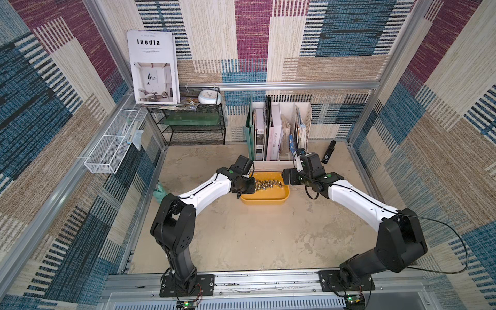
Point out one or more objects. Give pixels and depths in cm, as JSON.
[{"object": "black stapler", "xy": [330, 149], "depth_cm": 113.3}, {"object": "black wire mesh shelf", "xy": [192, 122], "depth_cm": 95.5}]
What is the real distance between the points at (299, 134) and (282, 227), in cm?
45.0
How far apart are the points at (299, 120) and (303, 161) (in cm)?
34.0
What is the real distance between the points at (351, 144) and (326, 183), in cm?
80.6
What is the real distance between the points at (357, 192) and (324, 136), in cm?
76.4
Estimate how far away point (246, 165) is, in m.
0.739
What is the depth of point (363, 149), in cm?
116.1
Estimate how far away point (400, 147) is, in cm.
86.7
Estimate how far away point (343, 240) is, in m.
0.853
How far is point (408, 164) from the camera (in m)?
0.824
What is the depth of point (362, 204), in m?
0.516
